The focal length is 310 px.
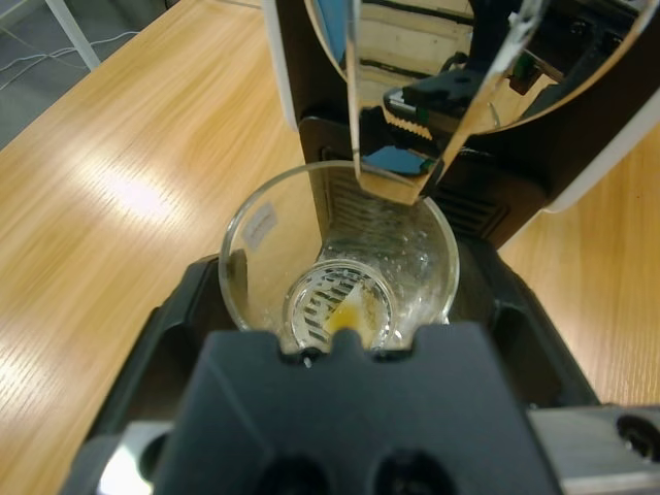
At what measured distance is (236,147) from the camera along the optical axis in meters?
0.262

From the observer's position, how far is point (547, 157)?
84 mm

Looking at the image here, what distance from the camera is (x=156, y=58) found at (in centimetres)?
31.9

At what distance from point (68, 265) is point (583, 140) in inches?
11.49

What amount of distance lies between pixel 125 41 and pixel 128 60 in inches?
69.19

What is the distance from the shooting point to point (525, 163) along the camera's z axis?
3.46 inches

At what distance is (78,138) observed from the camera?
0.270 metres

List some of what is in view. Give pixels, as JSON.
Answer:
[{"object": "clear glass tumbler", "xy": [338, 252]}]

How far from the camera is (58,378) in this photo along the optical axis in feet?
0.603

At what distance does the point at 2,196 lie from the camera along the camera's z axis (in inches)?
9.63

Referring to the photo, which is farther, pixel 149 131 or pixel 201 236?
pixel 149 131

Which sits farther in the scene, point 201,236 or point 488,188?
point 201,236

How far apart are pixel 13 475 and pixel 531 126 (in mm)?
291

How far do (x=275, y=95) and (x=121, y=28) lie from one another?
2038mm

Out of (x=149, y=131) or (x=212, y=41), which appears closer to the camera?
(x=149, y=131)

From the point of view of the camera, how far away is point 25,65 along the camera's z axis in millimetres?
1563

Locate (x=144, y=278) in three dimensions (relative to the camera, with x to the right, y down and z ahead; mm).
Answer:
(-133, 8, 211)

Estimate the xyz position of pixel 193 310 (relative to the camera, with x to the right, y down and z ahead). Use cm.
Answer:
(-3.9, 1.2, 8.4)
